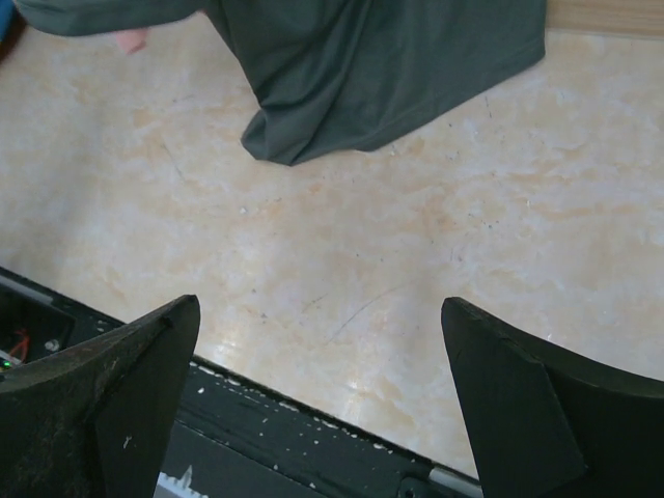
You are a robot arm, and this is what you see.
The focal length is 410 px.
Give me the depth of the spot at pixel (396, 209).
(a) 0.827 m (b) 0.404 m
(b)
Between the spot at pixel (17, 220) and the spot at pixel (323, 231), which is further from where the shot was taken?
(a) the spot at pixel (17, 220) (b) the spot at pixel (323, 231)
(a)
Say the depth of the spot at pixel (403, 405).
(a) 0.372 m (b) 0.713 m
(a)
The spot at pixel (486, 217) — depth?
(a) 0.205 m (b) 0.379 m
(b)
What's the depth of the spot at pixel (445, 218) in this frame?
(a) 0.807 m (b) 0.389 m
(b)
